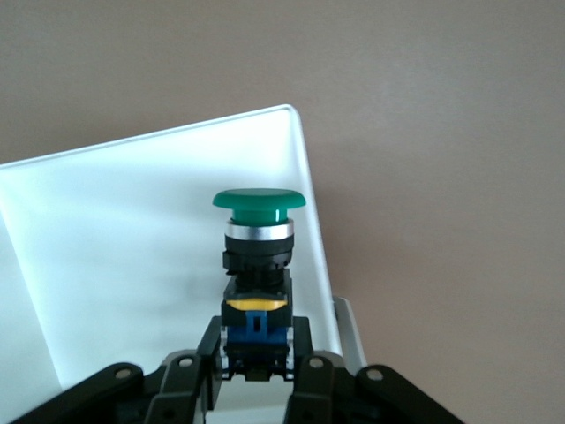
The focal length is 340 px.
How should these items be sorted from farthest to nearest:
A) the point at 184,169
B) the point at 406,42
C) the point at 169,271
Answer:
the point at 406,42, the point at 169,271, the point at 184,169

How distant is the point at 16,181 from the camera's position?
27.3cm

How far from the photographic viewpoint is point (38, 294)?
29.4cm

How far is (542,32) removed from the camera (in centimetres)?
29.3

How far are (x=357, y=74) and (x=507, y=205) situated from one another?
190 millimetres

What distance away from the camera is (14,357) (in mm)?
276

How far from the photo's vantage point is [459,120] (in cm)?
31.3

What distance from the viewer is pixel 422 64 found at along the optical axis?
30.5 centimetres

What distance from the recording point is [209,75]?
0.32 metres

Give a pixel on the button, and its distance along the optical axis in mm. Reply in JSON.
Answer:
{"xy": [258, 266], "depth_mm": 140}

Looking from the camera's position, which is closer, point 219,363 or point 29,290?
point 219,363

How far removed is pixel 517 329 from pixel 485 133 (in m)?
0.21

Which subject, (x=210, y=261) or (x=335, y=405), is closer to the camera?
(x=335, y=405)

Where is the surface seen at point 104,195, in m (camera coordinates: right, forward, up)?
(-0.144, 0.271, 0.014)

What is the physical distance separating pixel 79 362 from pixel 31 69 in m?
0.28

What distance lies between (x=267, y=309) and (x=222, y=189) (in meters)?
0.14

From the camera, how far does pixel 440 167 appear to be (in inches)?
12.70

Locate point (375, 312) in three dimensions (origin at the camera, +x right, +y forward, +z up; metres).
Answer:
(0.096, 0.359, -0.104)
